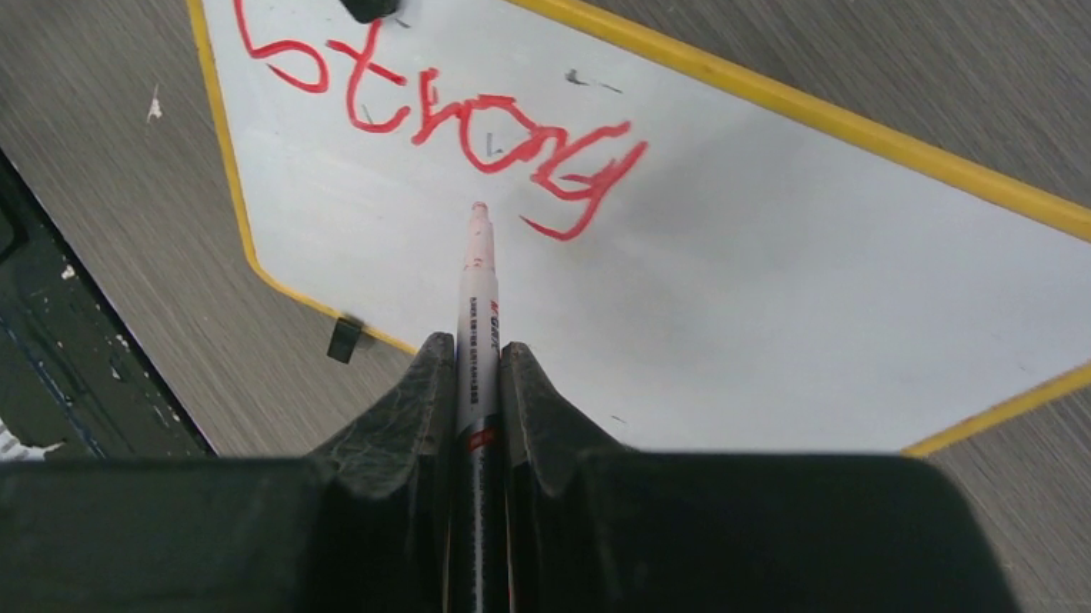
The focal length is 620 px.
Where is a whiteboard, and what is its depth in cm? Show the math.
Pixel: (770, 297)
Opposite edges: (217, 76), (1001, 401)
Size in the image = √((1001 − 217)² + (401 − 76)²) = 849 px
Real size ≈ 29.0 cm
Distance = focal length × real size ÷ size in the image = 620 × 29.0 ÷ 849 = 21.2 cm
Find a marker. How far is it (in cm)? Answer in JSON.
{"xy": [476, 526], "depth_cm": 10.2}
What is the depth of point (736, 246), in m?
0.191
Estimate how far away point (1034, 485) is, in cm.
31.1
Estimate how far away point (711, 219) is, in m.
0.187
